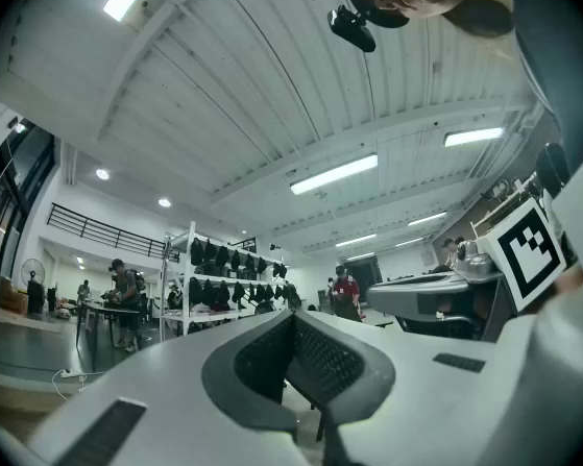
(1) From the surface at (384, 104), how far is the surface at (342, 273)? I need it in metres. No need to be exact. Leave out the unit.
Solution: 2.7
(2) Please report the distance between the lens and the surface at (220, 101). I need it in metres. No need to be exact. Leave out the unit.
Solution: 1.2
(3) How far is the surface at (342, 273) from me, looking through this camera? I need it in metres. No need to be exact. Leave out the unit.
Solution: 2.8
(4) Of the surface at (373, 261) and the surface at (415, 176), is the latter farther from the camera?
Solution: No.
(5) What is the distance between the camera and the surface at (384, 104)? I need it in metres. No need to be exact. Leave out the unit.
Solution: 1.4
